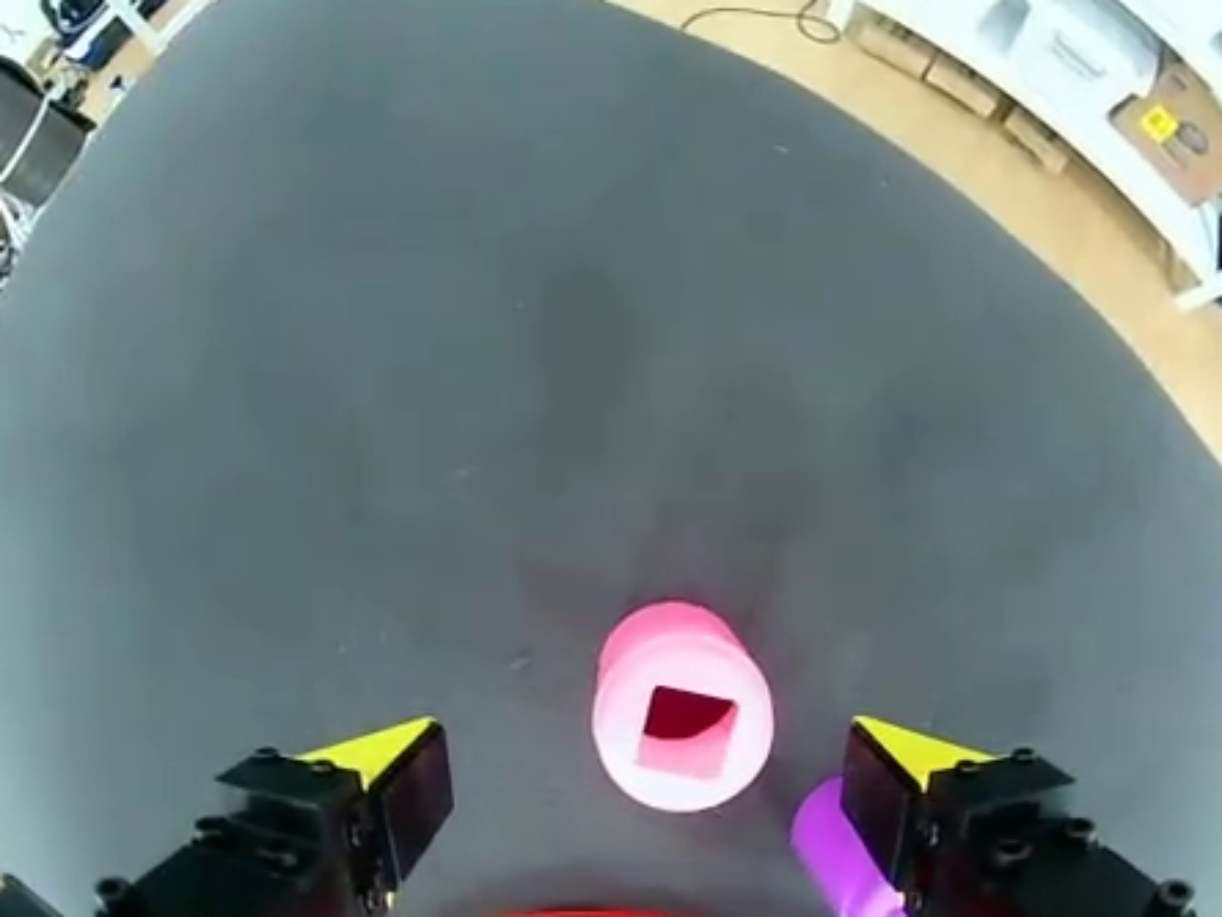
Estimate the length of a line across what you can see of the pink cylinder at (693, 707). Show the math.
Real span ≈ 3.3 cm
Opposite edges: (595, 707), (772, 707)
Apparent span = 772 - 595 = 177 px
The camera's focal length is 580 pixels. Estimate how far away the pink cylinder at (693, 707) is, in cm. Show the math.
Depth = focal length × real span / apparent span = 580 × 3.3 / 177 = 10.8 cm
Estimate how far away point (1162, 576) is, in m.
0.163
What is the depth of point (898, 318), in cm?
16.1
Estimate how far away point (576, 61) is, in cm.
16.1
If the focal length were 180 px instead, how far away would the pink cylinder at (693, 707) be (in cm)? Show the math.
Depth = focal length × real span / apparent span = 180 × 3.3 / 177 = 3.4 cm
